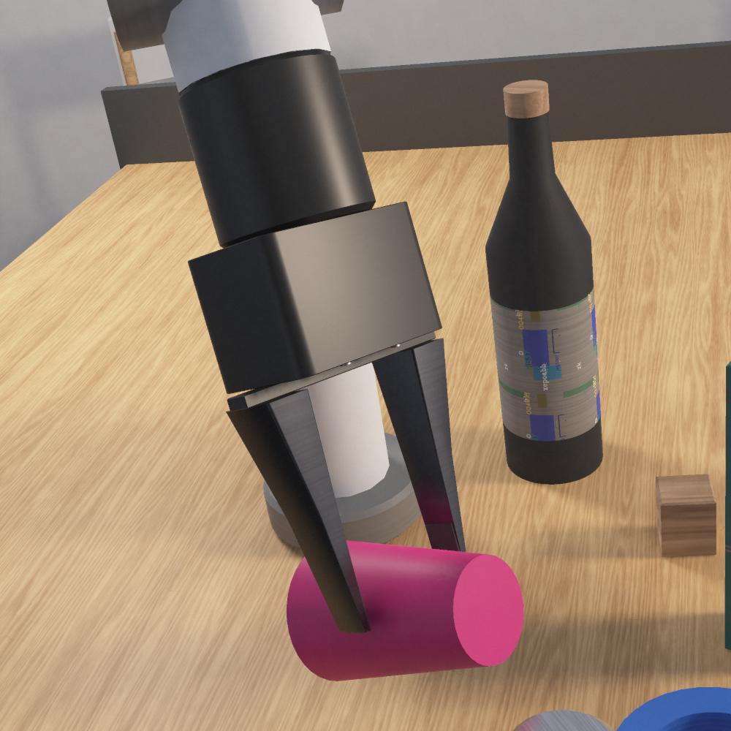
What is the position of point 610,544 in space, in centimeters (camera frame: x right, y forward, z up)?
(17.4, 83.5, -12.7)

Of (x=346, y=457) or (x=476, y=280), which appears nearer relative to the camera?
(x=346, y=457)

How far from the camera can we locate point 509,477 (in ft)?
3.034

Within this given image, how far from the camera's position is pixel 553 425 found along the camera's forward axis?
34.75 inches

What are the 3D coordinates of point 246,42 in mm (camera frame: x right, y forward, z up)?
(-51, 503, 138)

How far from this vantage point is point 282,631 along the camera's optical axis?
80.4 centimetres

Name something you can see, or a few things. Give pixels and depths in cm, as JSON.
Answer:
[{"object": "block", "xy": [686, 515], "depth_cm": 79.5}, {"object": "bottle", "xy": [543, 307], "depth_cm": 83.5}]

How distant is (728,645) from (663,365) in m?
0.360

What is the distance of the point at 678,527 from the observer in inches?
31.52

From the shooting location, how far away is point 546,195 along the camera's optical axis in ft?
2.676

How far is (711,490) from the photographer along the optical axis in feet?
2.621

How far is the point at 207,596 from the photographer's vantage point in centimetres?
84.9

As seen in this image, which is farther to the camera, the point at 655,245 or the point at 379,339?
the point at 655,245

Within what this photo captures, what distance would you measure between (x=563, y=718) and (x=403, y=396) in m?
0.166

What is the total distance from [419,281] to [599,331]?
23.25 inches

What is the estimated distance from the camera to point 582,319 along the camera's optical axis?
850 mm

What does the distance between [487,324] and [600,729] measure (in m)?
0.670

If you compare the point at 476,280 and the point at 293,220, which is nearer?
the point at 293,220
